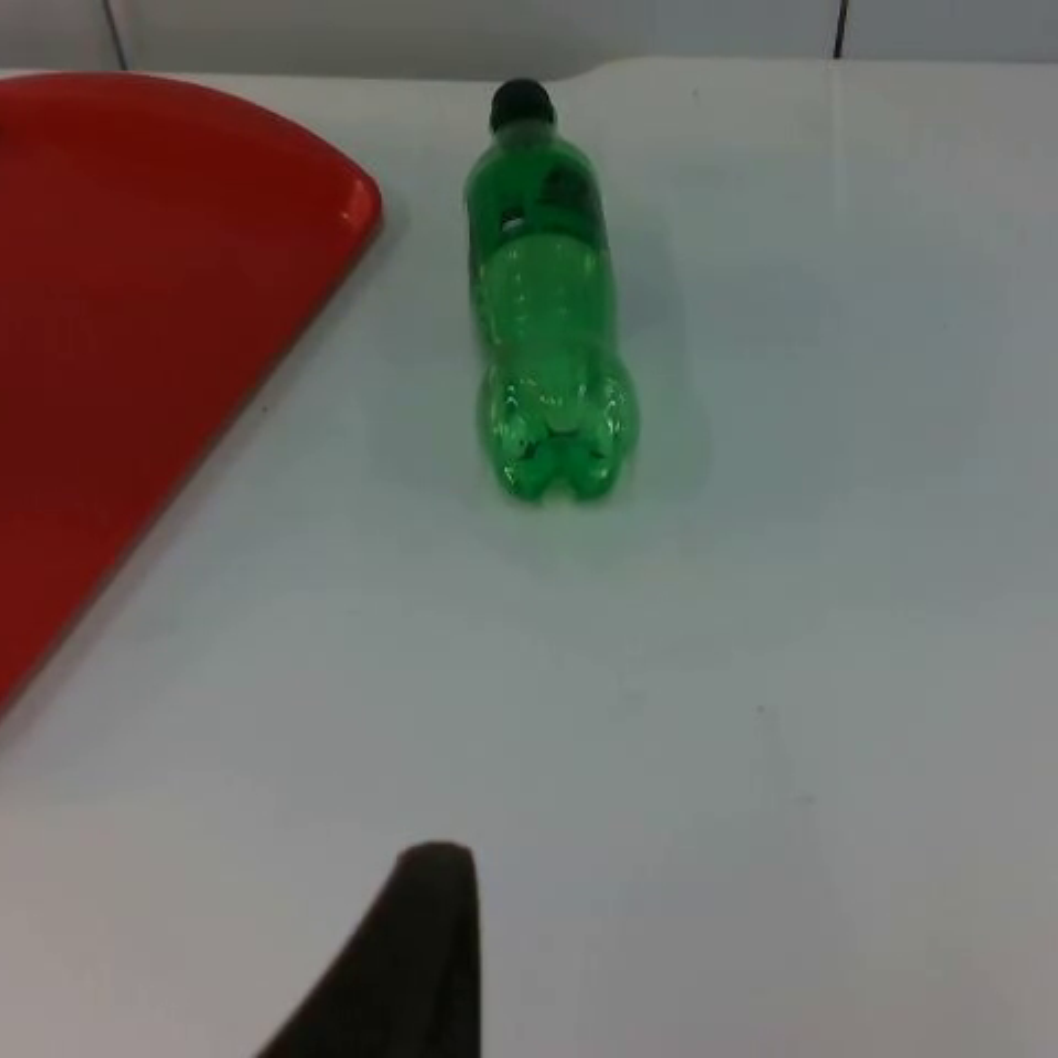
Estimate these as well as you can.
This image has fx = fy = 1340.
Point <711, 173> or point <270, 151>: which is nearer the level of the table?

It's point <711, 173>.

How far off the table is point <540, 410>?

Its height is 1.9 inches.

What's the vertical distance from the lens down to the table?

It's 14.8 inches up.

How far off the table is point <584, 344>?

Its height is 2.2 inches.

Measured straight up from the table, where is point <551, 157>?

Its height is 2.4 inches.

